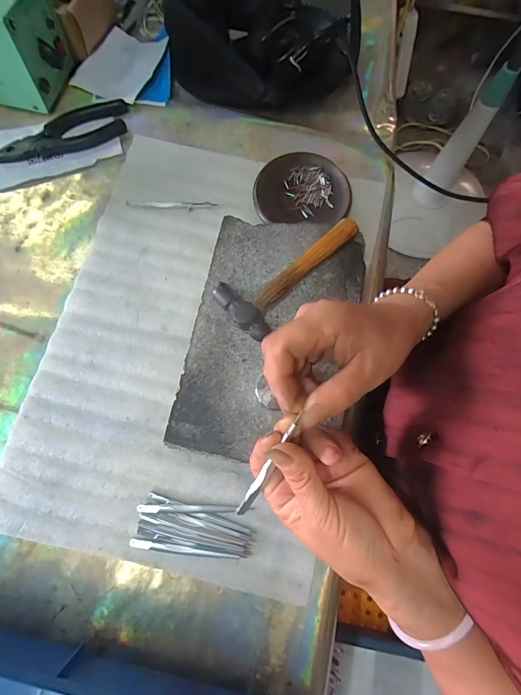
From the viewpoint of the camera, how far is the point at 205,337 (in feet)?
1.012

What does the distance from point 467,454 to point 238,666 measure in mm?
277

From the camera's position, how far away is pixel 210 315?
12.36 inches

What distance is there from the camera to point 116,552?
0.313 m

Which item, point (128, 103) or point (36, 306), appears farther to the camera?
point (128, 103)

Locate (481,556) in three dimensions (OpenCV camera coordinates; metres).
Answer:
(0.127, 0.120, 0.191)

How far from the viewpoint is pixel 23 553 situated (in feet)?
1.021

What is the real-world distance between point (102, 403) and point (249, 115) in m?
0.412

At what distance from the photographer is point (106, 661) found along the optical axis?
0.275 meters

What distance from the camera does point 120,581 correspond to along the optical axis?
30.8cm

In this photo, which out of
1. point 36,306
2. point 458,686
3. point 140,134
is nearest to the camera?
point 458,686

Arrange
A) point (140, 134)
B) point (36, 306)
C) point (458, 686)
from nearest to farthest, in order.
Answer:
1. point (458, 686)
2. point (36, 306)
3. point (140, 134)

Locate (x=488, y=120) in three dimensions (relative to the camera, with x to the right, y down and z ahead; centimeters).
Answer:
(51.4, -51.1, 75.2)

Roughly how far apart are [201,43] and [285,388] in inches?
18.26

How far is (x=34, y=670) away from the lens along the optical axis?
23.7cm

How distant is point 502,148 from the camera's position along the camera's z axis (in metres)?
1.097

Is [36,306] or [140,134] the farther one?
[140,134]

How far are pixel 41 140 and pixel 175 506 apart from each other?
0.458m

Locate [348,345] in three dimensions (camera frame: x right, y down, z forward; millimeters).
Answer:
(55, -1, 208)

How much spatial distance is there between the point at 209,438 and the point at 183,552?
12.1 centimetres

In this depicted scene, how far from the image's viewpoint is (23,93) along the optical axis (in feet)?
1.358

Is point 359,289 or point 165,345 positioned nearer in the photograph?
point 359,289

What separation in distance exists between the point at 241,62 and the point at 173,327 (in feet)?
1.144
